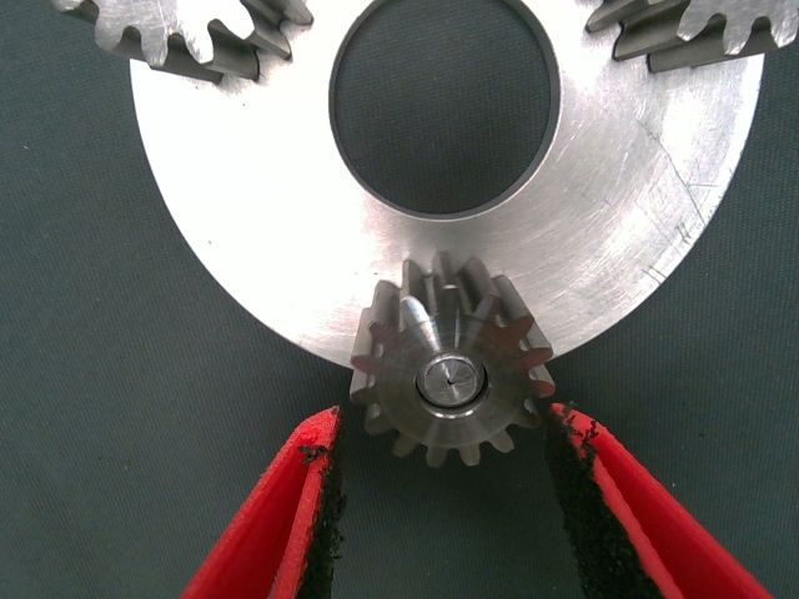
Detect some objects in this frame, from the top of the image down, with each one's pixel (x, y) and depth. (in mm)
- silver metal gear: [674, 34]; 76 mm
- silver metal gear: [209, 40]; 76 mm
- silver metal gear: [446, 360]; 92 mm

